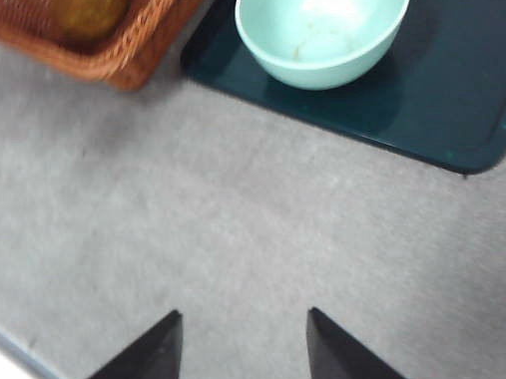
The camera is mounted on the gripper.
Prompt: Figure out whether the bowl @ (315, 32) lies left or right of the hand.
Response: right

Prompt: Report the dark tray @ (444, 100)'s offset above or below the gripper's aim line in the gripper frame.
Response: up 33mm

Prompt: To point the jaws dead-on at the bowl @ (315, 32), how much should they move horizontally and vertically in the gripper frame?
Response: right 60mm and up 79mm

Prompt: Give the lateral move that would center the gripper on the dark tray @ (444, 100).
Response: right 143mm

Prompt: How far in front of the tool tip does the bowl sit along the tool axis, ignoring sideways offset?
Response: 295mm

